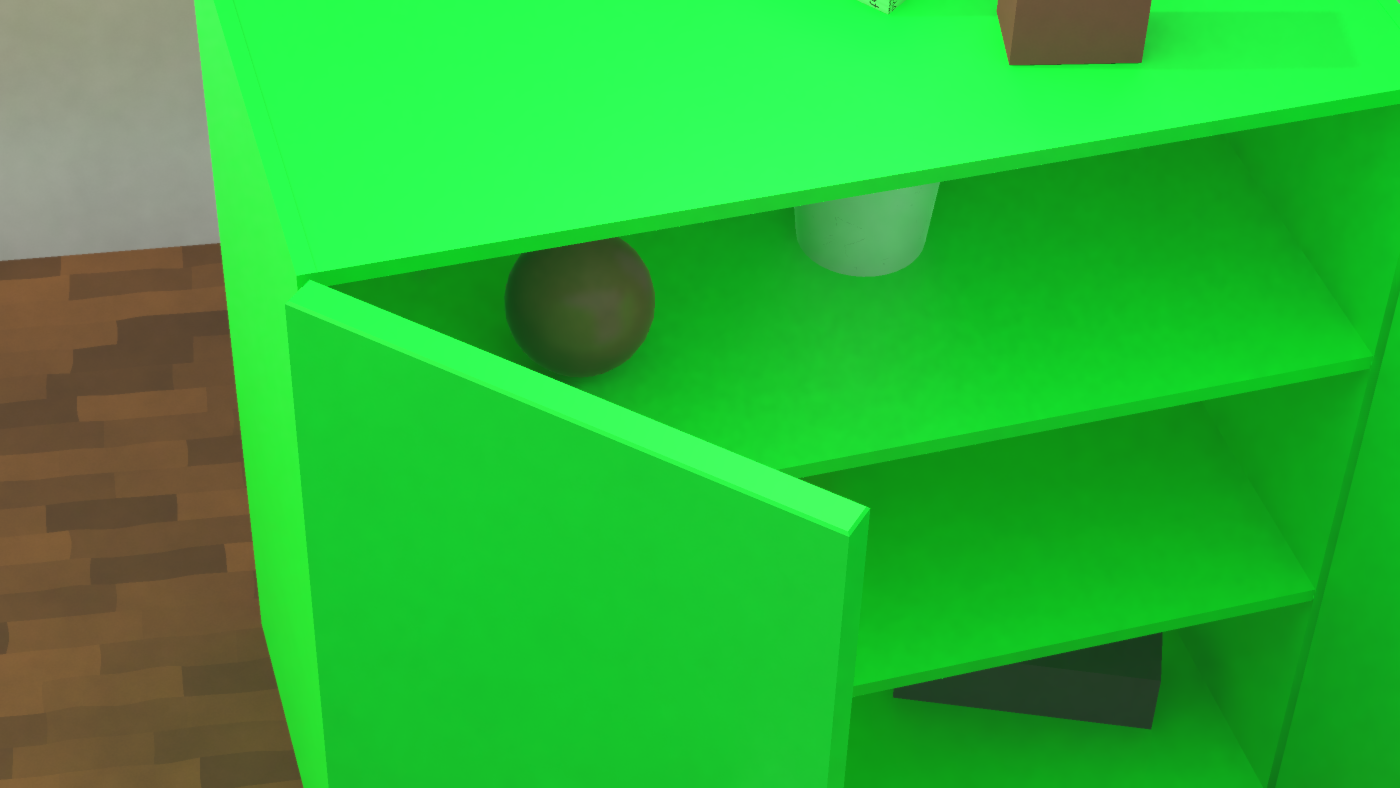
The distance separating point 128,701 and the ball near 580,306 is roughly 0.4m.
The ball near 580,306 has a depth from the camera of 1.1m.
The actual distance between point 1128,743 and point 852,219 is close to 0.3m.
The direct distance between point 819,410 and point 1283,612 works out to 0.3m.
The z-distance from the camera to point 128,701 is 1.4m.
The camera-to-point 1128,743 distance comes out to 1.4m.
